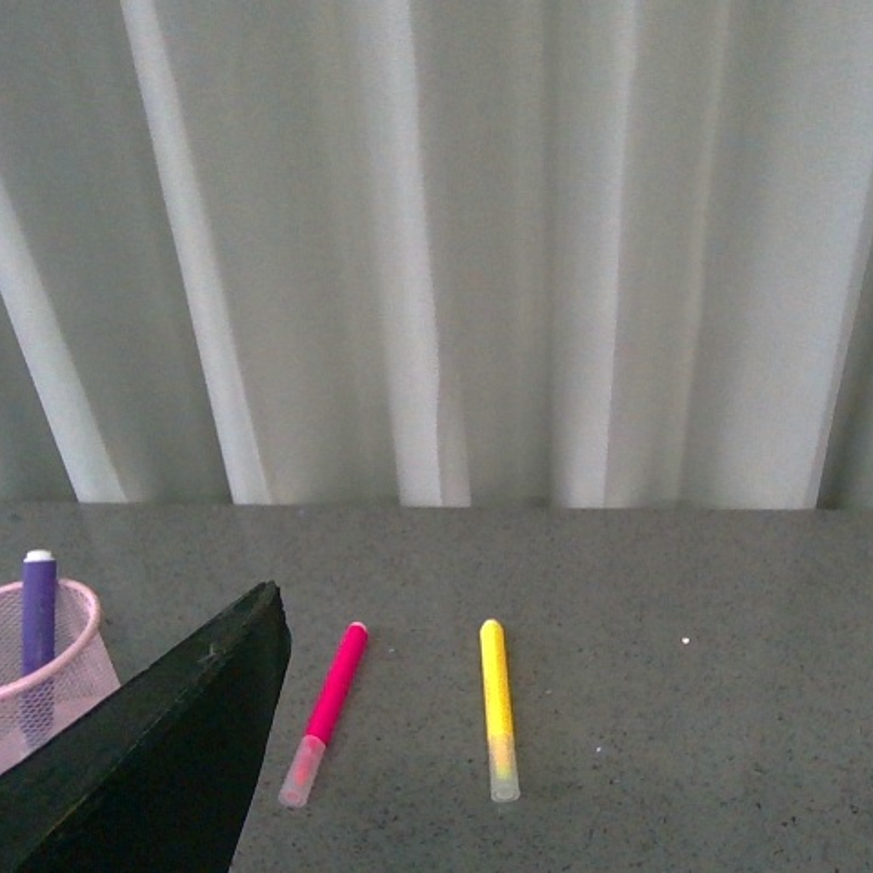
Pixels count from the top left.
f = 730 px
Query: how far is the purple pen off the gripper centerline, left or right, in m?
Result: 0.255 m left
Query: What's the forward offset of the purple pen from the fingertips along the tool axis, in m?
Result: ~0.198 m
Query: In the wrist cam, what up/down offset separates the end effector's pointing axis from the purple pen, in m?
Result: 0.197 m down
